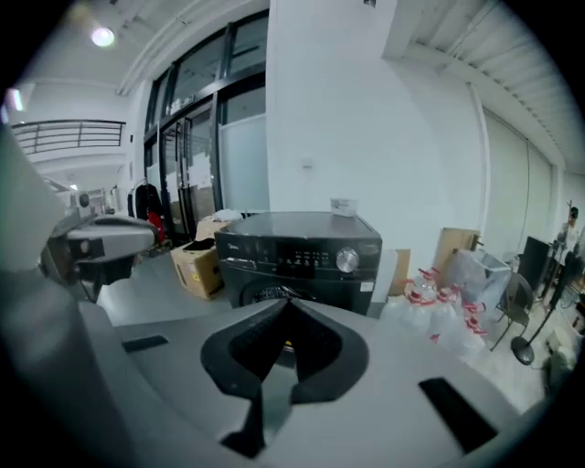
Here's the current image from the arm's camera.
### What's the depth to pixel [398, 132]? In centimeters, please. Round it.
86cm

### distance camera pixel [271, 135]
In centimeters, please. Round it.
116cm

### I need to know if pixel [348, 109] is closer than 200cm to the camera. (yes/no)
yes

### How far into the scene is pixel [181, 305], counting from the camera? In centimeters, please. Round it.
106cm

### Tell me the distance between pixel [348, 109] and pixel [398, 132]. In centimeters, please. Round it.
49cm

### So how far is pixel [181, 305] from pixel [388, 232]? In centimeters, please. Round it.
214cm

